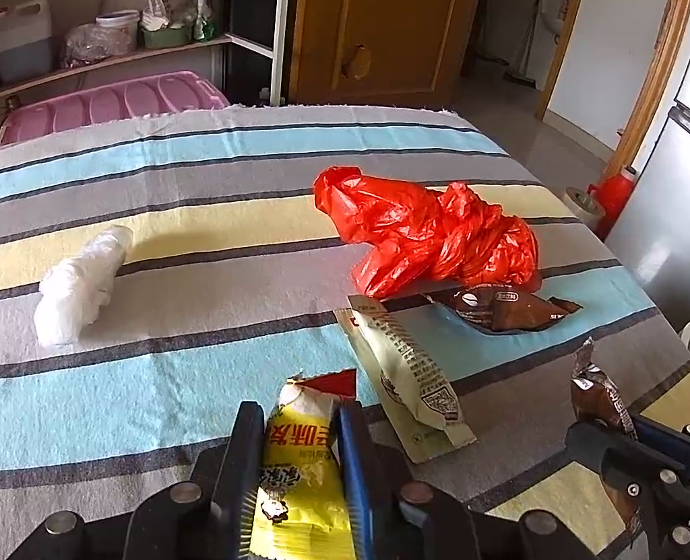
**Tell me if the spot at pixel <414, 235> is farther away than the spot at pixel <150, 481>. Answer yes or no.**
Yes

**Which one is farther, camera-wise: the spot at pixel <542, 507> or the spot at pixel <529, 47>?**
spot at pixel <529, 47>

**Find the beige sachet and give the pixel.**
<410, 374>

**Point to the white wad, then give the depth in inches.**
<76, 290>, 5.8 inches

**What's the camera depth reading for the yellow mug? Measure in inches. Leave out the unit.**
Yellow mug not found

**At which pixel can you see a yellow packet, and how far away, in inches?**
<302, 482>, 3.9 inches

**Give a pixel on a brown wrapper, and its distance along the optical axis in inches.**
<500, 307>, 7.9 inches

